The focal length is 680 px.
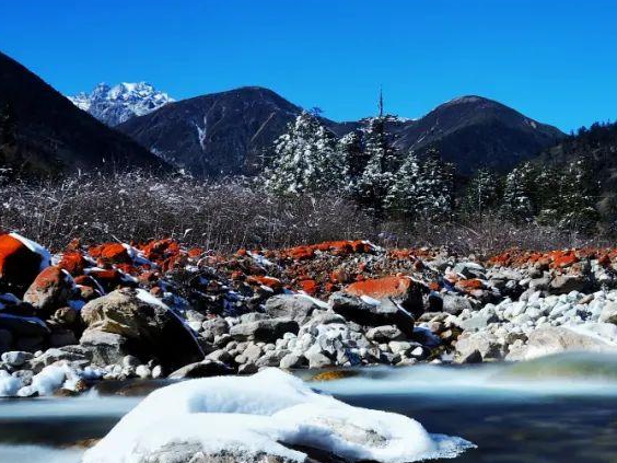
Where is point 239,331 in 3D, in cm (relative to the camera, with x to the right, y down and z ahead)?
(-80, 119, 815)

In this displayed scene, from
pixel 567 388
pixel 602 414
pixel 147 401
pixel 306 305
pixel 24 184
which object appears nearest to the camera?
pixel 147 401

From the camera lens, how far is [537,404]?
508 centimetres

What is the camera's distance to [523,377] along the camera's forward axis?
6.47 m

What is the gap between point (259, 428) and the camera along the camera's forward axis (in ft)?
9.11

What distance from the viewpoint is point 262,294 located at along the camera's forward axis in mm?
10057

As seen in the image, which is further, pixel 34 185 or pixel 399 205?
pixel 399 205

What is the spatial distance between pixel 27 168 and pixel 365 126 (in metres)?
19.9

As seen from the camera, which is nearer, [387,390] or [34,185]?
[387,390]

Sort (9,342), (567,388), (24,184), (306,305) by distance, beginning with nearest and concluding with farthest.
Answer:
(567,388)
(9,342)
(306,305)
(24,184)

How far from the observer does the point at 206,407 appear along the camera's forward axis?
3203mm

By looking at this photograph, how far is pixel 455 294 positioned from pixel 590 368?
4478mm

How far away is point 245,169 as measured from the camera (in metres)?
74.8

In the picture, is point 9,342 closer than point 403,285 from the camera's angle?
Yes

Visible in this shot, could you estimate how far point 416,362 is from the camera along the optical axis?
25.3 feet

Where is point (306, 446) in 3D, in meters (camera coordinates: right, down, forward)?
(-0.01, 0.93, 2.91)

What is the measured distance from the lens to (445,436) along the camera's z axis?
379cm

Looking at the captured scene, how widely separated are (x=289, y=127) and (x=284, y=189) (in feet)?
22.6

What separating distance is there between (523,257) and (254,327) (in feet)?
28.2

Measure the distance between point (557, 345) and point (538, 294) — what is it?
3159mm

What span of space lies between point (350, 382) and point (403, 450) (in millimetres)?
3159

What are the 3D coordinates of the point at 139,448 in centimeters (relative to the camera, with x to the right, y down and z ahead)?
(-67, 87, 278)

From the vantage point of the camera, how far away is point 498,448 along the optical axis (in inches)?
145
